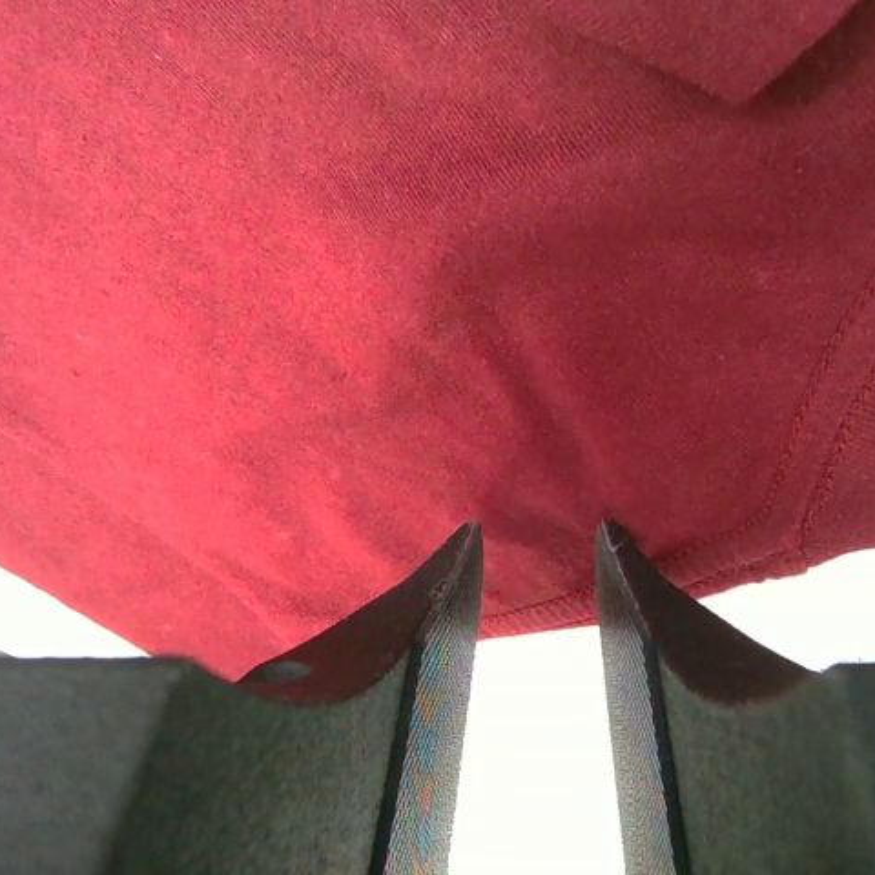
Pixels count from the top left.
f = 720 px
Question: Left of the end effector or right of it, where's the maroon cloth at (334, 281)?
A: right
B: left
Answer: B

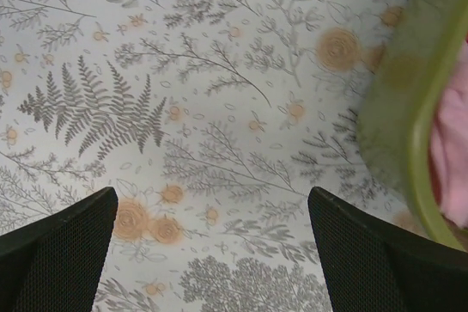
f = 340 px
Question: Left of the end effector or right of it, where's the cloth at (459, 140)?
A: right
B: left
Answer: A

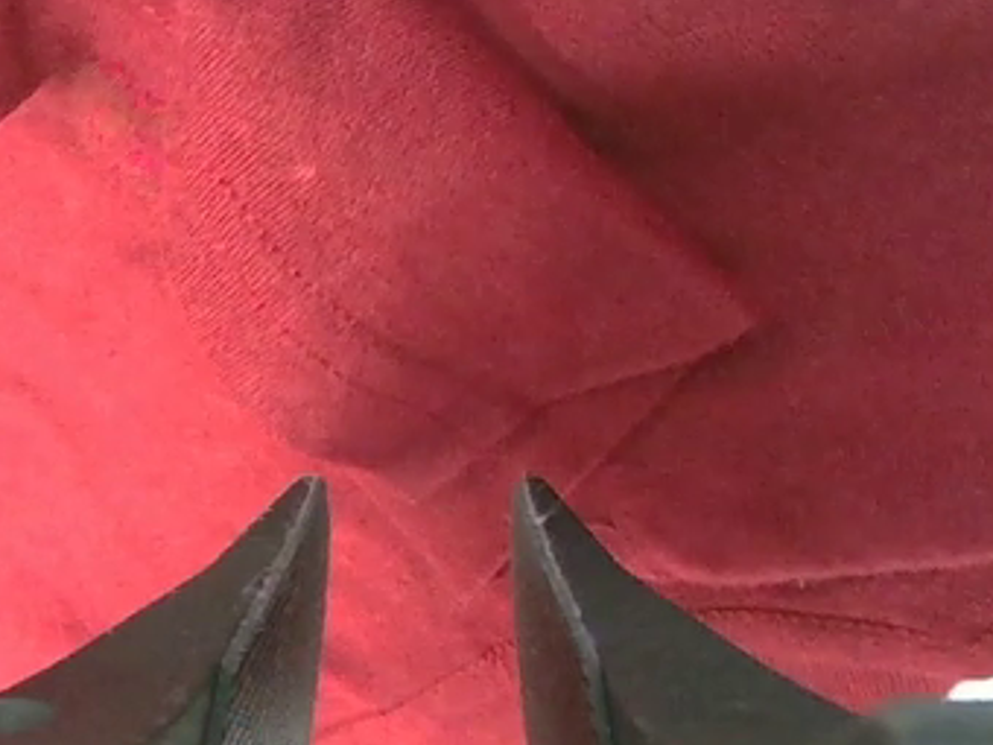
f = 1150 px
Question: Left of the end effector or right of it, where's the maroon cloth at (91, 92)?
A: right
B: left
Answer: B

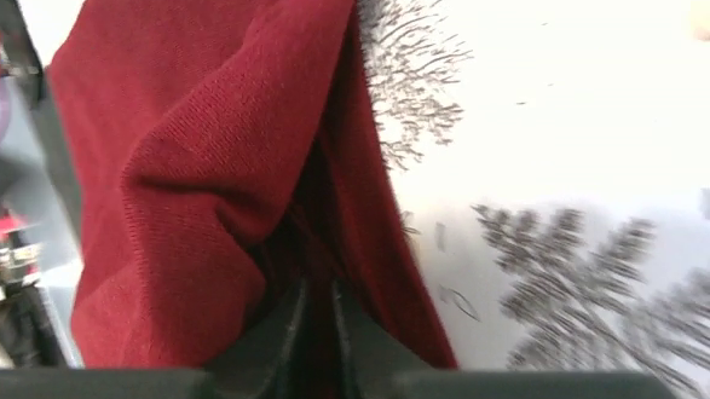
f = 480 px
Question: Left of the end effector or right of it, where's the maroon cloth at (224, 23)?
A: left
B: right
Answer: A

